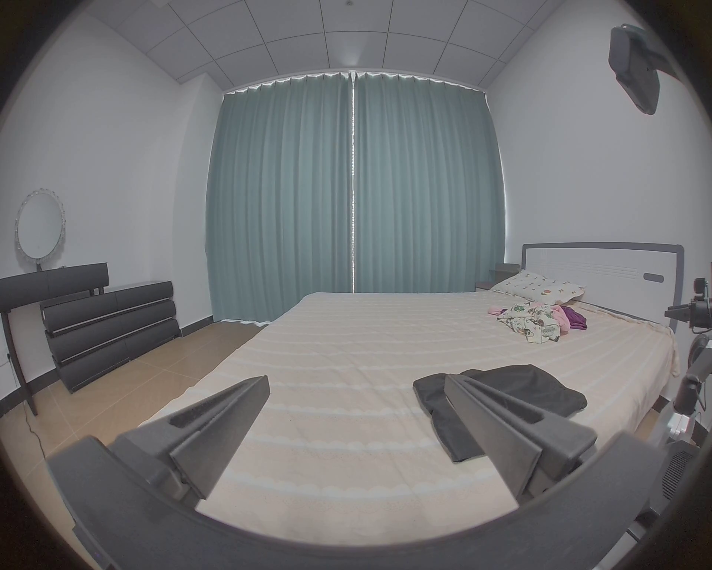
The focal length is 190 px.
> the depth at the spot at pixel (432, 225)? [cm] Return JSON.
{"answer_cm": 179.6}
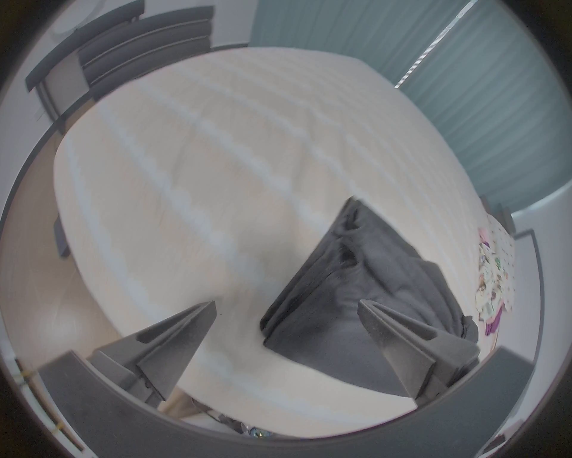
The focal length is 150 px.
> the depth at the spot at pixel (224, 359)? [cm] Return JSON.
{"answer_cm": 9.3}
